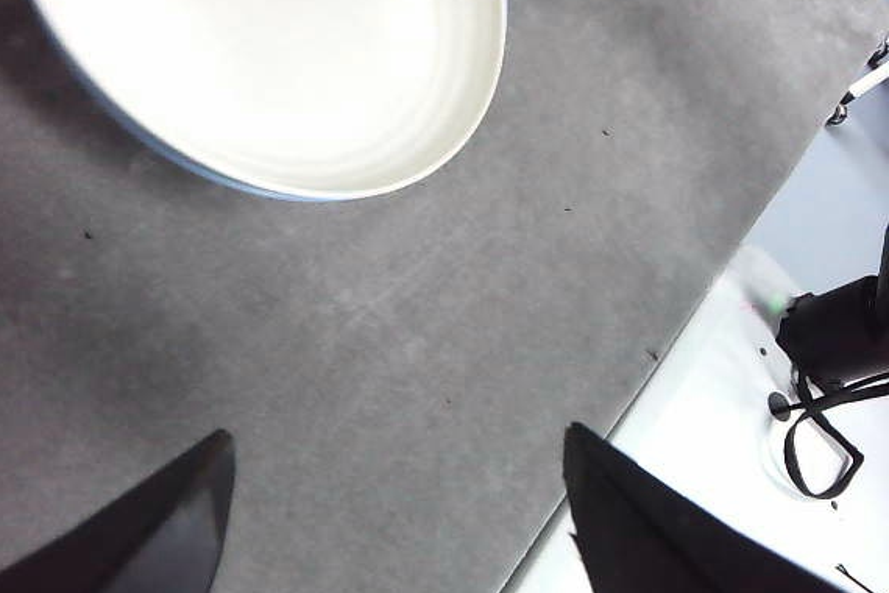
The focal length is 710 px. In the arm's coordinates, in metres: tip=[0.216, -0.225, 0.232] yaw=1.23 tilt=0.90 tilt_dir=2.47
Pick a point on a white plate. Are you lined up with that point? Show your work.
White plate: pixel (298, 49)
Going straight down, the gripper lands at: (218, 566)
Gap right in the picture ≈ 0.003 m
Gap up in the picture ≈ 0.226 m
Picture right, in the arm's axes = (cos(yaw), sin(yaw)) = (cos(1.23), sin(1.23)) = (0.334, 0.942)
Picture up, in the arm's axes = (-sin(yaw), cos(yaw)) = (-0.942, 0.334)
Move = gap right * picture right + gap up * picture up = 0.003 * (0.334, 0.942) + 0.226 * (-0.942, 0.334) = (-0.212, 0.078) m
Goal = tip + move = (0.216, -0.225) + (-0.212, 0.078) = (0.004, -0.147) m
Distance to move = sqrt((-0.212)^2 + 0.078^2) = 0.226 m
Lined up (within 0.02 m)? 0.226 >= 0.02, so no
